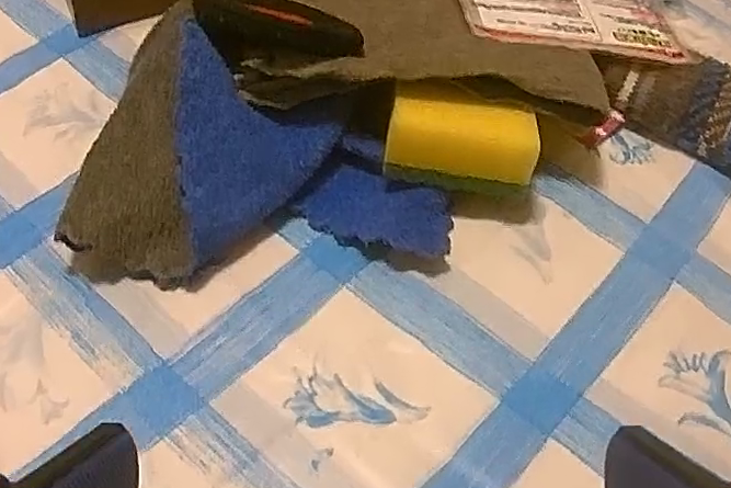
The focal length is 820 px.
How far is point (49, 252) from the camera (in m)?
0.369
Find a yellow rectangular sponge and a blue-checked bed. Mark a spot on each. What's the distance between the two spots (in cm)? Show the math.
Yellow rectangular sponge: at (460, 140), depth ≈ 37.5 cm
Blue-checked bed: at (398, 308), depth ≈ 36.5 cm
Offset in the image plane ≈ 8.2 cm
Depth offset = 37.5 − 36.5 = 1.0 cm
Total distance = √(offset in the image plane² + depth offset²) = √(8.2² + 1.0²) = 8.3 cm
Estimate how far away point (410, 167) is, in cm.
38.1
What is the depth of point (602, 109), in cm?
38.3
